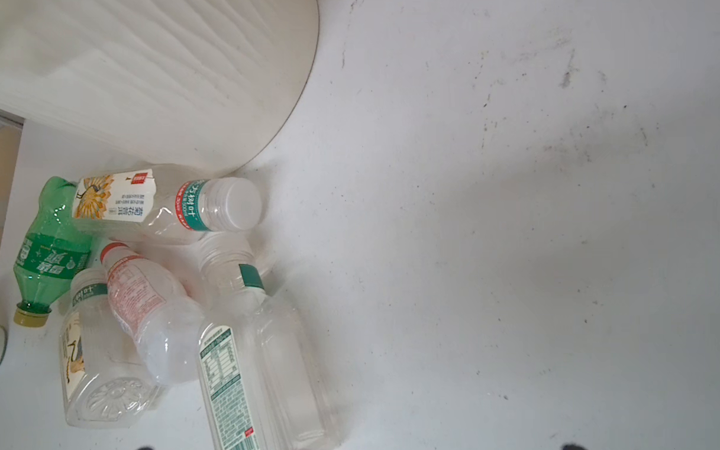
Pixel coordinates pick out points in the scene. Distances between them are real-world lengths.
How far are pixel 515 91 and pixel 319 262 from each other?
0.549 feet

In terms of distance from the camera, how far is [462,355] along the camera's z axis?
222mm

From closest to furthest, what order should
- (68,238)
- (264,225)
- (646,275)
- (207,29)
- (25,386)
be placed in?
(646,275), (207,29), (264,225), (68,238), (25,386)

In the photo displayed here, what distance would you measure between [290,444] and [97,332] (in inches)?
8.36

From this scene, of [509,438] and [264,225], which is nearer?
[509,438]

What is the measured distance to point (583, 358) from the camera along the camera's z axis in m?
0.193

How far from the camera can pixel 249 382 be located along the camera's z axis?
0.740ft

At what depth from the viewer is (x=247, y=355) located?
0.235 m

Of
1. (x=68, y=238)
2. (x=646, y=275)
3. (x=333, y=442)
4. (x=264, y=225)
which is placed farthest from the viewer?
(x=68, y=238)

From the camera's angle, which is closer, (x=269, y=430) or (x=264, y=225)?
(x=269, y=430)

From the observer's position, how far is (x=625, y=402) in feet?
0.589

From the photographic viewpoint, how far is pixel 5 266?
24.21 inches

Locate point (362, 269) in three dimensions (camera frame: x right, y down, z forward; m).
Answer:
(0.003, 0.029, 0.271)

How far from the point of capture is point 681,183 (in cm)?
19.1

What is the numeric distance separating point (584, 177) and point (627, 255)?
0.044 metres

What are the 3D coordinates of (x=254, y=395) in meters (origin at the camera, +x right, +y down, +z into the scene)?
(-0.060, 0.091, 0.222)

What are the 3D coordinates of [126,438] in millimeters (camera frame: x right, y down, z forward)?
(-217, 186, 360)

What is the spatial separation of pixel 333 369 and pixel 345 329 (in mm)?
26

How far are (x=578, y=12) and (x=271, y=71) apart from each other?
0.214 m

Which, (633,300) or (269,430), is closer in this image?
(633,300)

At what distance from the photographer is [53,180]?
448mm

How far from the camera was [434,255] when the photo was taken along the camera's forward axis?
0.810 ft

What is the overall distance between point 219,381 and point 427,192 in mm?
170
